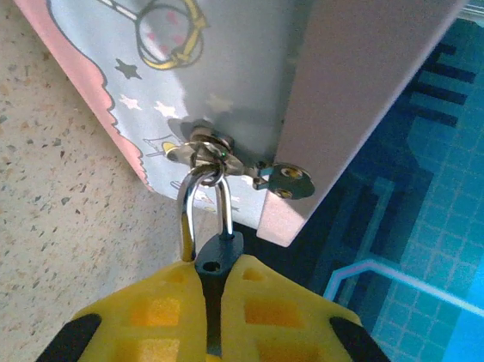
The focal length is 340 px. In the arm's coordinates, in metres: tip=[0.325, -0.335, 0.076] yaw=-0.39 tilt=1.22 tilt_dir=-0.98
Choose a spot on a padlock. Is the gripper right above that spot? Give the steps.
Padlock: at (219, 250)
Spot straight below the gripper: (33, 193)
Error right in the picture ~ 0.007 m
Error up in the picture ~ 0.004 m
Picture right, in the arm's axes = (cos(yaw), sin(yaw)) = (cos(-0.39), sin(-0.39)) = (0.925, -0.380)
Picture up, in the arm's axes = (-sin(yaw), cos(yaw)) = (0.380, 0.925)
Move = error right * picture right + error up * picture up = 0.007 * (0.925, -0.380) + 0.004 * (0.380, 0.925) = (0.008, 0.001) m
New position = tip + move = (0.325, -0.335) + (0.008, 0.001) = (0.333, -0.334) m
Length of the move = sqrt(0.008**2 + 0.001**2) = 0.008 m
Lined up (within 0.02 m)? 0.008 < 0.02, so yes
